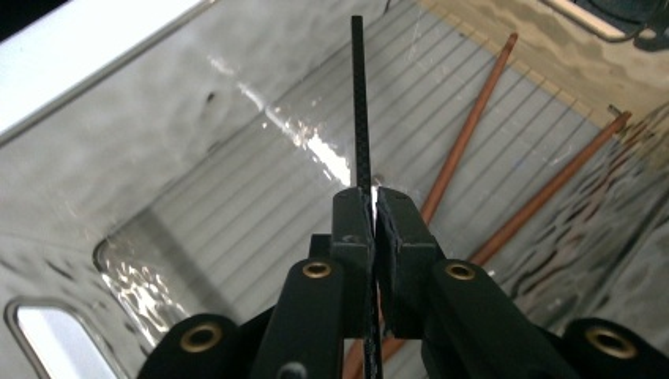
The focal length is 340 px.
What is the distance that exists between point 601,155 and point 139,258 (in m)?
0.240

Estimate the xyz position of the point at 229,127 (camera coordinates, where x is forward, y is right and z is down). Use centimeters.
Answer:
(18.2, -5.5, -3.3)

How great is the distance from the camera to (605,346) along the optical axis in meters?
0.053

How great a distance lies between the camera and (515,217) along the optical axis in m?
0.169

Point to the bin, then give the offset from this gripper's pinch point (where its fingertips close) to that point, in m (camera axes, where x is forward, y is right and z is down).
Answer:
(237, 213), offset (0.061, -0.058, 0.006)

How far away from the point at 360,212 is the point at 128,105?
4.02 inches

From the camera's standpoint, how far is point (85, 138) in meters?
0.125

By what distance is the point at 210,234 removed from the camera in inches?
6.70

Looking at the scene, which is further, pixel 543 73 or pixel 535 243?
pixel 543 73

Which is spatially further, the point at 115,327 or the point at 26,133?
the point at 115,327

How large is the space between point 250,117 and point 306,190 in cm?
5.3

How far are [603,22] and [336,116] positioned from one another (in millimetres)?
139

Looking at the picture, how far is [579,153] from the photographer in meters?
0.179

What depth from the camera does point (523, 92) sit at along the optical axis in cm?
19.3

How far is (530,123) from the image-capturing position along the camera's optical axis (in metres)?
0.186

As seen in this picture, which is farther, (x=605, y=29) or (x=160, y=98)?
(x=605, y=29)

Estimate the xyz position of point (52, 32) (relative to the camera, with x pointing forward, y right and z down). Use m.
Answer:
(0.218, -0.180, -0.100)

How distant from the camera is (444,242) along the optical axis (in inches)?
6.53
